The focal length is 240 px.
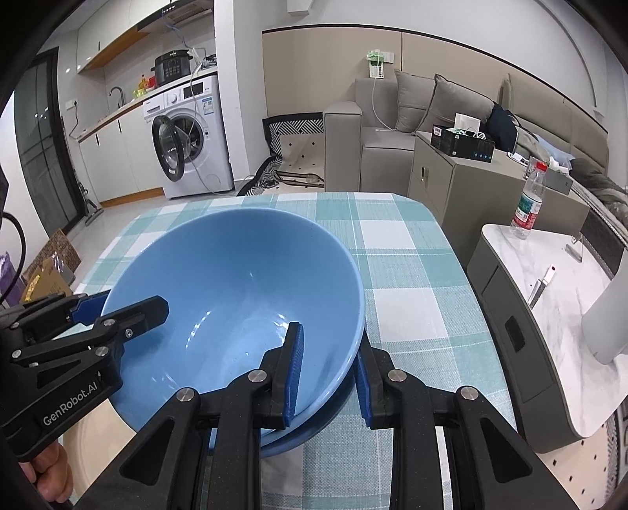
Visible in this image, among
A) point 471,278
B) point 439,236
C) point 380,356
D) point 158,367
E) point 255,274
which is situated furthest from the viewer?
point 471,278

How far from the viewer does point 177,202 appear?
151.3cm

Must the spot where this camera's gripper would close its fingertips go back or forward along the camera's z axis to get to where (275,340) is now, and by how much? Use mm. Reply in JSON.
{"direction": "forward", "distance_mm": 59}

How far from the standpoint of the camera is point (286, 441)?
0.09m

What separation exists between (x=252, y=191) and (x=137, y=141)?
1160 mm

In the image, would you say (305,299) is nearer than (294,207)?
Yes

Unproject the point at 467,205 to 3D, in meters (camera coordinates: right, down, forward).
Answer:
(0.417, -0.195, 0.600)

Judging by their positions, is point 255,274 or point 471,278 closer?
point 255,274

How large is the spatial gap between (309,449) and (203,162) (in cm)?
169.0

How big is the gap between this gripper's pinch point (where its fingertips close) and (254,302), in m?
0.10

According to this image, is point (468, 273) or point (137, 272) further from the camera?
point (468, 273)

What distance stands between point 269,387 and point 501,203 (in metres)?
0.79

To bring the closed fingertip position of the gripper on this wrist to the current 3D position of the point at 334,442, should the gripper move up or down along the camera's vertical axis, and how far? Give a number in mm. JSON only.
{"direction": "down", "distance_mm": 105}

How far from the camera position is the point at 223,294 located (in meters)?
0.20

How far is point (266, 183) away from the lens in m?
1.57

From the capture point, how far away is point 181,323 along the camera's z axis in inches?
6.72

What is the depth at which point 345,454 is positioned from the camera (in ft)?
0.51

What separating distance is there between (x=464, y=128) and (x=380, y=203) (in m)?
0.64

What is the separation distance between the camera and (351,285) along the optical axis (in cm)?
13.2

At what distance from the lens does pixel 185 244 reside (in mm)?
171

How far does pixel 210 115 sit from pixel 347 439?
64.50 inches

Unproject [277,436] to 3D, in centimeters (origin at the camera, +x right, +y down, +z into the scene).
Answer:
(-1.8, 6.3, 7.4)

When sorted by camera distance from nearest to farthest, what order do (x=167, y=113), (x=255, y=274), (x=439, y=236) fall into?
1. (x=255, y=274)
2. (x=439, y=236)
3. (x=167, y=113)

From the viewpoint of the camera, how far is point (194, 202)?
18.69 inches

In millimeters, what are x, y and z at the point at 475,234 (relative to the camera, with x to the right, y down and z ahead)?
(483, -119, 664)

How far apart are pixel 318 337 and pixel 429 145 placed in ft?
2.69

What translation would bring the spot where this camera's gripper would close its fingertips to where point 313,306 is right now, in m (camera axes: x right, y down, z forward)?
(-0.009, -0.012, 0.039)
